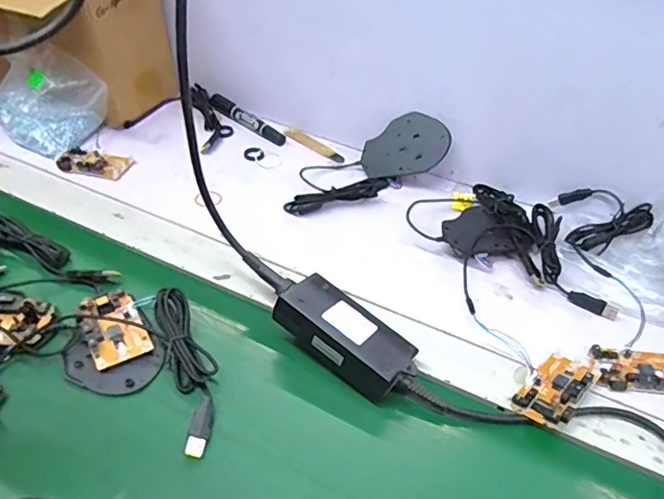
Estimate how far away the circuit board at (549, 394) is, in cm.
43.3
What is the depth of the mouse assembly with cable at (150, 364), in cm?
43.6
